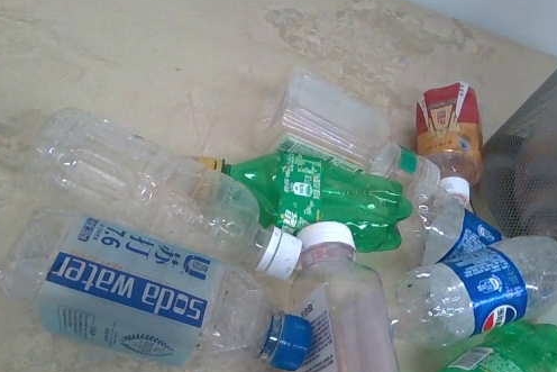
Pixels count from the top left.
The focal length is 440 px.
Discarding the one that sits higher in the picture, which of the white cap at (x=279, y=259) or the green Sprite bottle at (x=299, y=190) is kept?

The white cap

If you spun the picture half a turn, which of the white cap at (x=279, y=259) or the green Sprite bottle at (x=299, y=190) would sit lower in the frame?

The green Sprite bottle

